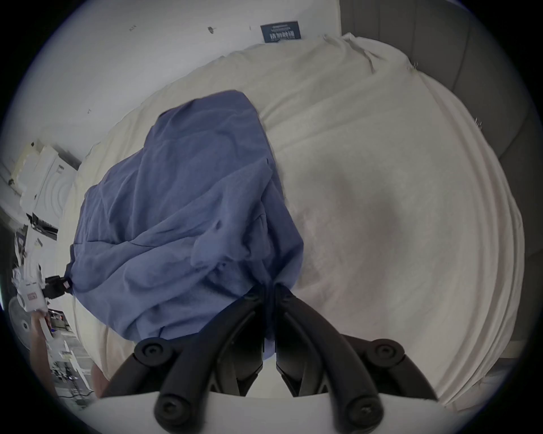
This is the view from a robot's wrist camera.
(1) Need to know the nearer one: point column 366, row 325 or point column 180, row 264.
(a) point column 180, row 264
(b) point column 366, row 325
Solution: b
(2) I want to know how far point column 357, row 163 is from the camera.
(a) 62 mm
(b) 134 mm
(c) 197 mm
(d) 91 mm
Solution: b
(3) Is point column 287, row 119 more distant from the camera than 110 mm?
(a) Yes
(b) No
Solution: a
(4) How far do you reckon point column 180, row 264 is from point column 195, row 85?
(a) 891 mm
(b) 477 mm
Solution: b
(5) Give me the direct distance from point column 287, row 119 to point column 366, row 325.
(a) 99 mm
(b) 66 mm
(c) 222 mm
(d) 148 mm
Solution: c
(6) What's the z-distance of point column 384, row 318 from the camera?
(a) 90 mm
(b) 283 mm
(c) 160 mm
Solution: a
